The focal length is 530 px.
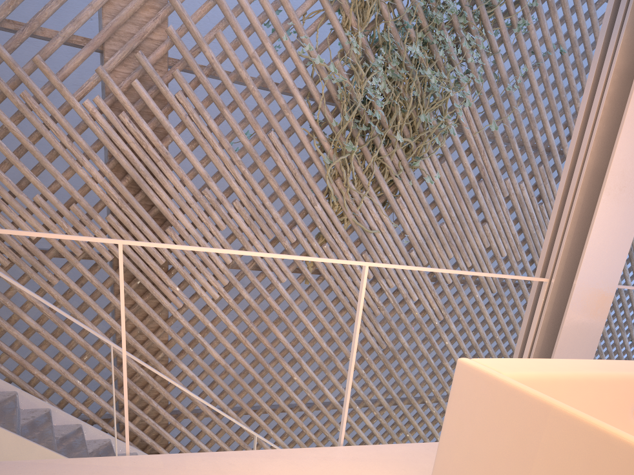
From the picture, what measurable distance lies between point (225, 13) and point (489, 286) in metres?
2.00

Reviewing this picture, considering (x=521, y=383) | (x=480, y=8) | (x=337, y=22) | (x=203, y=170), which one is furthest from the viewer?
(x=480, y=8)

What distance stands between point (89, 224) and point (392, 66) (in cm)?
158

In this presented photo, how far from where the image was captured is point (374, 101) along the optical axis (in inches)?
116

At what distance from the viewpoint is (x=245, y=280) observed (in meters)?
4.23

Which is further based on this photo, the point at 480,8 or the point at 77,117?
the point at 77,117

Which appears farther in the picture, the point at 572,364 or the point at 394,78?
the point at 394,78

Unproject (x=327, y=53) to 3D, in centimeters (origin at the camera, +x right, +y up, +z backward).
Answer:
(7, 115, -435)

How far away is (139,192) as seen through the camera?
101 inches

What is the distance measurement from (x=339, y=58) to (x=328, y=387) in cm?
258

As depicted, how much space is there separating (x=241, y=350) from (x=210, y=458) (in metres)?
3.08

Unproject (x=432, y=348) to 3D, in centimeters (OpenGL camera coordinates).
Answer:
(73, -66, -336)

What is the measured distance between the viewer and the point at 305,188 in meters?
2.83

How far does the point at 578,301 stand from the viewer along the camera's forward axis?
58.3 inches

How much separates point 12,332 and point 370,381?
1864 mm

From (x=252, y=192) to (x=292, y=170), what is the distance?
224 mm

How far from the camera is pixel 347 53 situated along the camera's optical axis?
2.78m

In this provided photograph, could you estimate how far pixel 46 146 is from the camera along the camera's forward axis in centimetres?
376

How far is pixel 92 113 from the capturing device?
94.8 inches

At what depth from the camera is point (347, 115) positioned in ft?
9.29

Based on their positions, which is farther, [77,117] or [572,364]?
[77,117]

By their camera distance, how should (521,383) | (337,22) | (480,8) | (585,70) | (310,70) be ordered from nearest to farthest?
1. (521,383)
2. (337,22)
3. (480,8)
4. (585,70)
5. (310,70)

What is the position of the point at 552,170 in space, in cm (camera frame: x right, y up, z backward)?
(142, 37, -361)
